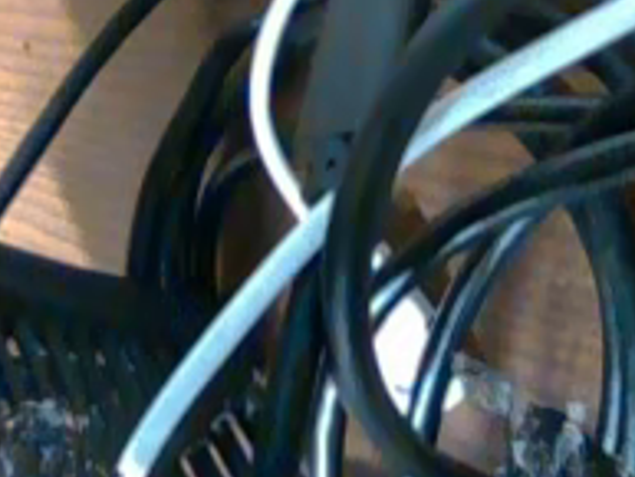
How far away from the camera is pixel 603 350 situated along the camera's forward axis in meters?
0.134

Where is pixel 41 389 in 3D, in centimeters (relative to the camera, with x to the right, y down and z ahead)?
(-4.1, 2.2, 16.0)

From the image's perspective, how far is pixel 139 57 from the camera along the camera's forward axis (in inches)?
8.28

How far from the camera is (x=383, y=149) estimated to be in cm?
9.6

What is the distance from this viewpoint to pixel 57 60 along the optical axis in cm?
23.2

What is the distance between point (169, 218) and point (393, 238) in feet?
0.140

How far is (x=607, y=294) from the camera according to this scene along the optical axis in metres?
0.130

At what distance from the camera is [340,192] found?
0.098 meters

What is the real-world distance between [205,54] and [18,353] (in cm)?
6.6

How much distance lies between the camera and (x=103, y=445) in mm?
162

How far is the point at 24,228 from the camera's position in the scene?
0.257m

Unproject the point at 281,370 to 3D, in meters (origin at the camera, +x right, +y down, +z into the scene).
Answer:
(-0.004, 0.013, 0.107)

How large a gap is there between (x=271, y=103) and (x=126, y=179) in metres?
0.056

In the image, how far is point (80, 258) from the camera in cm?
24.0

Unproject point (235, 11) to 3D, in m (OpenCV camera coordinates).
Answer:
(-0.015, -0.041, 0.187)

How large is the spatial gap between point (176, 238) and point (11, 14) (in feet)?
0.290
